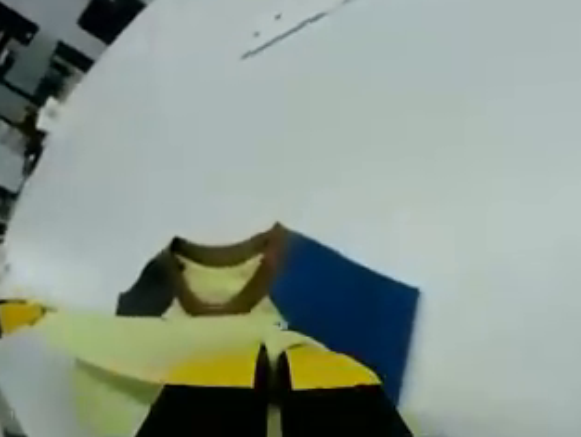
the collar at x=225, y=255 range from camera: 31 centimeters.
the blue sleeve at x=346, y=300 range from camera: 22 centimeters.
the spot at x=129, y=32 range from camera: 105 centimeters.
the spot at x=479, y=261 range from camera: 18 centimeters.
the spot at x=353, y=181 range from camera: 26 centimeters.
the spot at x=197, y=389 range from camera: 9 centimeters.
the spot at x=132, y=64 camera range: 83 centimeters.
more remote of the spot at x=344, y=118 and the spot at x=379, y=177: The spot at x=344, y=118.
